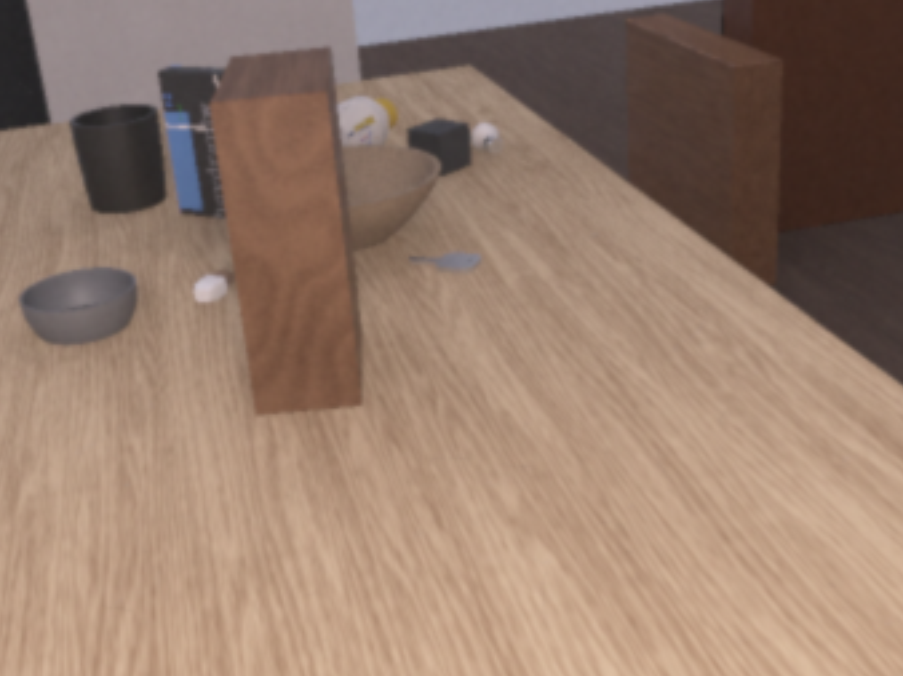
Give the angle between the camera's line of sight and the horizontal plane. 25°
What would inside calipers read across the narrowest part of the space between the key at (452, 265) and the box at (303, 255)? 3.6 inches
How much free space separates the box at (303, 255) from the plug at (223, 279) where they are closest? 2.7 inches
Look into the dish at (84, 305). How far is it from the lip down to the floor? 0.9 inches
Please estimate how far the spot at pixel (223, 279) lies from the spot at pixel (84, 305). 3.7 inches
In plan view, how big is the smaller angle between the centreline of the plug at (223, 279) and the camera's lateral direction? 71°
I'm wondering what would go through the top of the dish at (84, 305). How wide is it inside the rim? 2.8 inches
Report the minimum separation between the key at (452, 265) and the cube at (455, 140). 7.3 inches
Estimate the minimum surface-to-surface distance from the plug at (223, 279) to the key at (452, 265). 4.7 inches
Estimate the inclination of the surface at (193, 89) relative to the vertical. 0°
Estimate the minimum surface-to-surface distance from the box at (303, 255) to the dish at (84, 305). 3.6 inches
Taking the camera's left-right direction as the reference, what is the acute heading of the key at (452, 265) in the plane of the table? 22°
